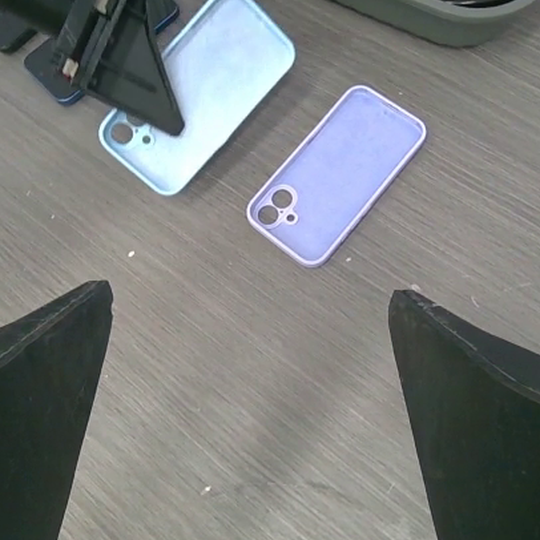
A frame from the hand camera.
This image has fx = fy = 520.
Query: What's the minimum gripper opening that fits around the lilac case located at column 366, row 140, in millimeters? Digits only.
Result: 78
